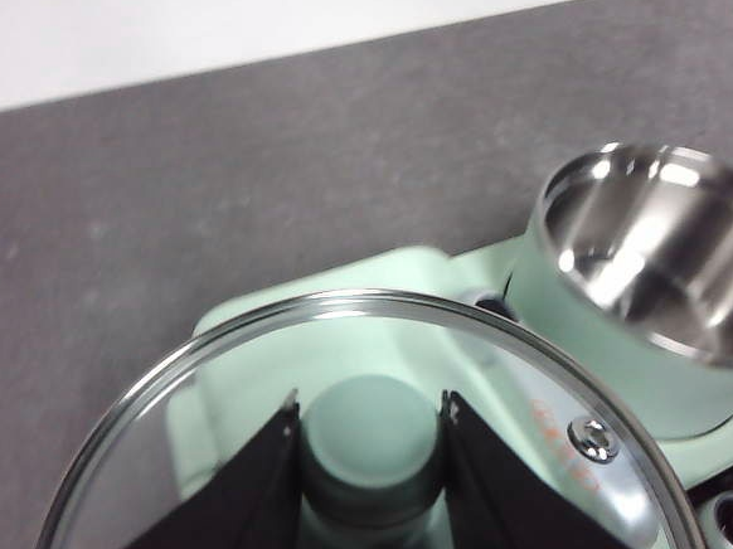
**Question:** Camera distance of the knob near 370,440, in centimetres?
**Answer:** Close to 10.9 cm.

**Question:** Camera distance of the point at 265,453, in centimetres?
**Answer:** Close to 9.5 cm.

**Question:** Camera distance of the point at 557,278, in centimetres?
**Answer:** Close to 29.0 cm.

